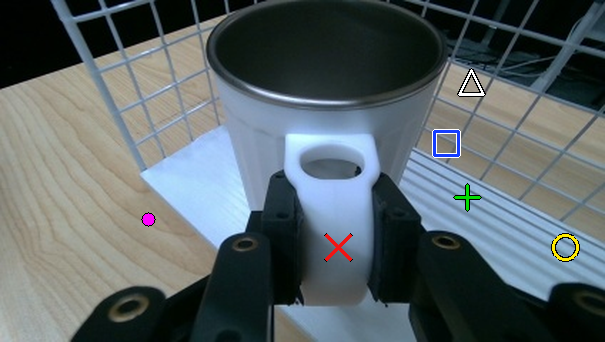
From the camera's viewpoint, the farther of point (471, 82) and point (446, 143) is point (471, 82).
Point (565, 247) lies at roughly 18 centimeters from the camera.
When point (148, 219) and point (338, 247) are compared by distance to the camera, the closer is point (338, 247).
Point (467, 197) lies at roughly 21 centimeters from the camera.
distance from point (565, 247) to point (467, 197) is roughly 6 centimeters
